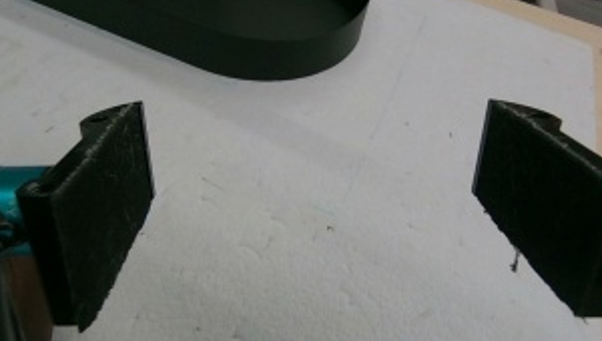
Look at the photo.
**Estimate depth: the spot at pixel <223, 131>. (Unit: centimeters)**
about 23.0cm

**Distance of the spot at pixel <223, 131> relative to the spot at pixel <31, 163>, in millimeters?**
about 93mm

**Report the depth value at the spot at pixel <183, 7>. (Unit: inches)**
about 11.6in

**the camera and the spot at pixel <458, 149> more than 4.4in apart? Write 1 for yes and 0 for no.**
1

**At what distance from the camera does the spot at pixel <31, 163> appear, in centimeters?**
about 19.9cm

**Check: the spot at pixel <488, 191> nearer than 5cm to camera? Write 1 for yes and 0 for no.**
0

